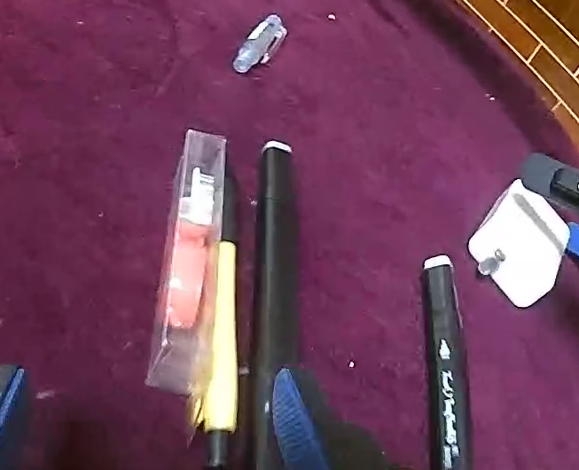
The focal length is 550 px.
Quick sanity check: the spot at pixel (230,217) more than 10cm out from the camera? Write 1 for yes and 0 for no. 1
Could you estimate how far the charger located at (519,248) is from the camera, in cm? About 24.8cm
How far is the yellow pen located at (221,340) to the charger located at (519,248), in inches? About 6.2in
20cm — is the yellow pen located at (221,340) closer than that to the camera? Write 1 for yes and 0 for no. 1
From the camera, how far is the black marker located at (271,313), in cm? About 18.0cm
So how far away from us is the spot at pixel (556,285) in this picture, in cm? About 29.0cm
